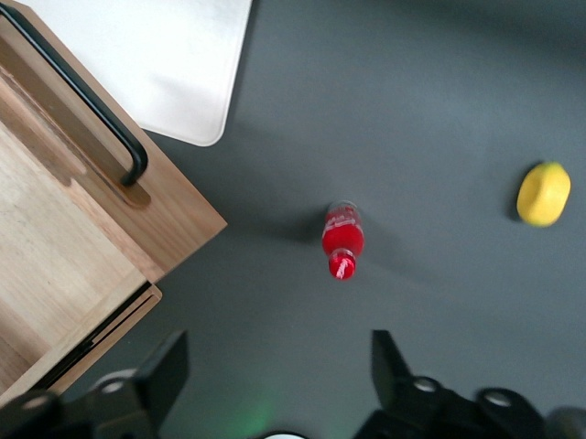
So how far away from us is the drawer at (64,229) in this picture?
A) 19.7 centimetres B) 37.0 centimetres
B) 37.0 centimetres
point (32,178) or point (10,98) nearer to camera
A) point (32,178) B) point (10,98)
B) point (10,98)
Which one is closer up, point (415,393) or point (489,291)?
A) point (415,393) B) point (489,291)
A) point (415,393)
Point (516,56) — depth?
A) 154.6 centimetres B) 83.7 centimetres C) 45.3 centimetres D) 24.5 centimetres
C) 45.3 centimetres
I'm wondering how far point (516,56) is from the drawer at (64,229).
A) 93.4 centimetres B) 58.2 centimetres C) 22.5 centimetres D) 36.2 centimetres
B) 58.2 centimetres
